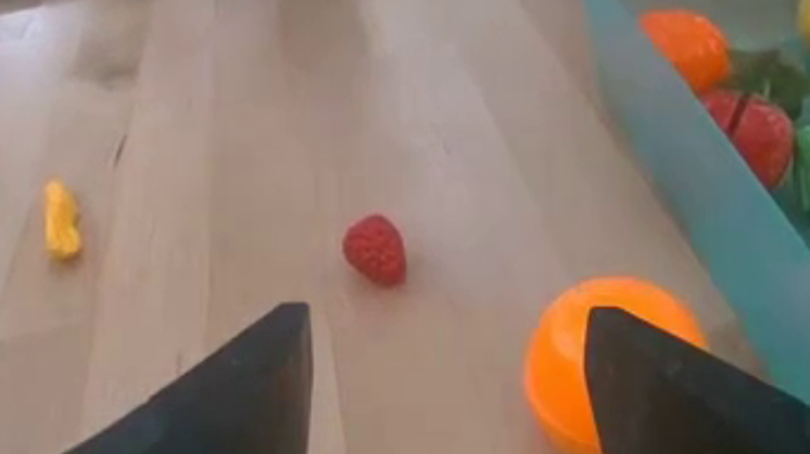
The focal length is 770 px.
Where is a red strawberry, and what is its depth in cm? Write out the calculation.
Position in the image: (374, 238)
Opposite edges: (354, 226), (404, 276)
Size in pixels = sqrt((404 - 354)^2 + (276 - 226)^2) = 71 px
Real size: about 2.8 cm
Depth = focal length * real size / size in pixels = 770 * 2.8 / 71 = 30.4 cm
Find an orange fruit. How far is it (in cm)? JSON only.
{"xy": [554, 357], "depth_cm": 22.9}
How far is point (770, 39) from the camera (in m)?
0.382
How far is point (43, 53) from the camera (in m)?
0.520
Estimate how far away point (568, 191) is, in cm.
33.3
